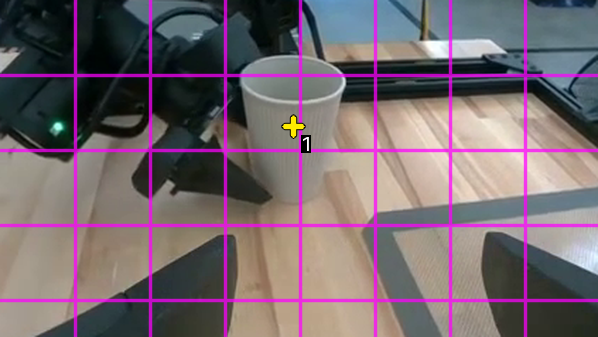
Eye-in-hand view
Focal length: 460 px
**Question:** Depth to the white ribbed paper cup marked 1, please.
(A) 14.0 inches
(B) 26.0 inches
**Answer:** A

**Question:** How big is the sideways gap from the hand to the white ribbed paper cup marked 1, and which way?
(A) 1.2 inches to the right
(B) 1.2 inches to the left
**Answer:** B

